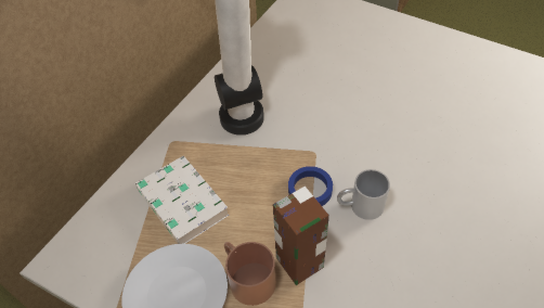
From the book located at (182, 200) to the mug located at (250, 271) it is 22.0 cm.
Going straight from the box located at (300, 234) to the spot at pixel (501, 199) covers 54.1 cm.
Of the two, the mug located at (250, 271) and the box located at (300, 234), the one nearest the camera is the box.
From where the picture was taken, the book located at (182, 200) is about 110.7 cm away.
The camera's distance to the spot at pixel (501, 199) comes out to 111.5 cm.
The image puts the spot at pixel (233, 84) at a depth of 114.3 cm.
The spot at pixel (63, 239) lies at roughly 109.8 cm from the camera.
